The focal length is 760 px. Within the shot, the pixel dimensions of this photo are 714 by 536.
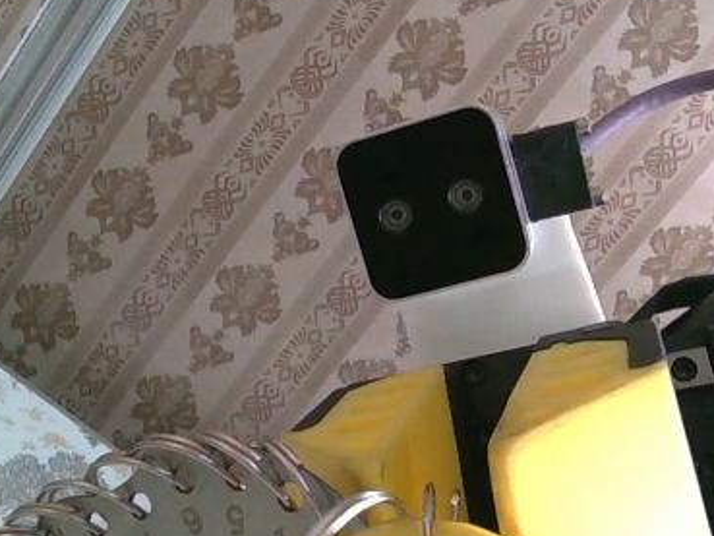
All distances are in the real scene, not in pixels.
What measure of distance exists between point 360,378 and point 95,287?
0.261 meters

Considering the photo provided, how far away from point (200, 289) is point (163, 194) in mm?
92

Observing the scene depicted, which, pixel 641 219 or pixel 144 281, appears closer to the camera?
pixel 641 219

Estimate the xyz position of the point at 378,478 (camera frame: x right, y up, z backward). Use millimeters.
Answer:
(3, -29, -103)

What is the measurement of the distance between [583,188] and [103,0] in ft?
1.903

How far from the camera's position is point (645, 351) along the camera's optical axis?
0.126 metres

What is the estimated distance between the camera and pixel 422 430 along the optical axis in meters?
0.134

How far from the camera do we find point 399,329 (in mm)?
687

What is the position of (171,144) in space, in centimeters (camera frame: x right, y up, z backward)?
(-16.4, 11.0, -68.5)

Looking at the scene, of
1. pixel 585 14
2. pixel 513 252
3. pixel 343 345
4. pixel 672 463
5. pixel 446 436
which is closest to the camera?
pixel 672 463

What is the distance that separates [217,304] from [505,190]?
0.552 metres

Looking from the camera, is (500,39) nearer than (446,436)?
No

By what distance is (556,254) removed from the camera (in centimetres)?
18.4

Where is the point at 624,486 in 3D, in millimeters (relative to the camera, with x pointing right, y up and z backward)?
(38, -31, -103)

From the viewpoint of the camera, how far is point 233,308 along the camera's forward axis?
705mm

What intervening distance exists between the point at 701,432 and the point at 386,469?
0.316ft

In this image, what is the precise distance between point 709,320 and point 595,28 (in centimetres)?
45.0

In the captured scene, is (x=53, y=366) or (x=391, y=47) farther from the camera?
(x=53, y=366)

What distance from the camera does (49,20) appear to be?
2.136ft

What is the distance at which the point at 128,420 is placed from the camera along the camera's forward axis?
73.9 cm

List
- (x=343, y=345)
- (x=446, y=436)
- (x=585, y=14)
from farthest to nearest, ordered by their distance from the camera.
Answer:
(x=343, y=345) > (x=585, y=14) > (x=446, y=436)

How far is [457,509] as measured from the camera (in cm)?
14.8

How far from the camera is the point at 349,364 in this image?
2.296 feet
